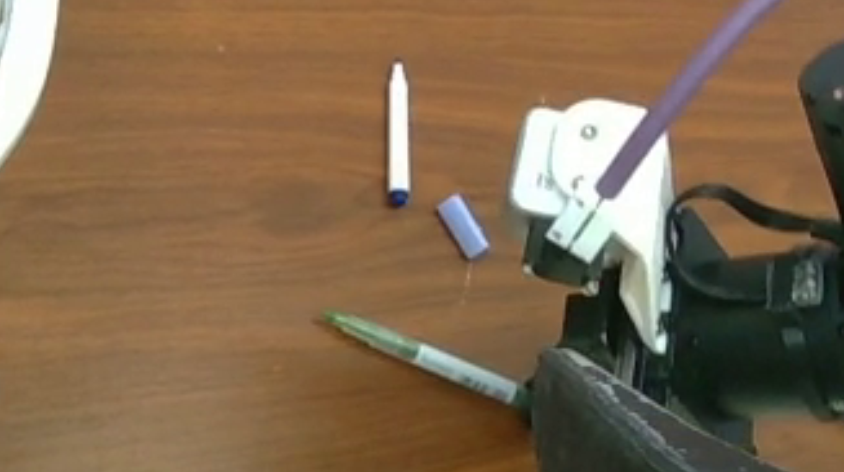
Scanning the photo from top to bottom, do you reach the white pen near (401, 76) after the blue cap near (458, 217)?
no
Would a rule saying the gripper must be to the right of the white pen near (401, 76), in the camera's view, be satisfied?
no
Scanning the gripper right-to-left across the camera view, does it line up with the blue cap near (458, 217) before or after crossing where it is now?
before
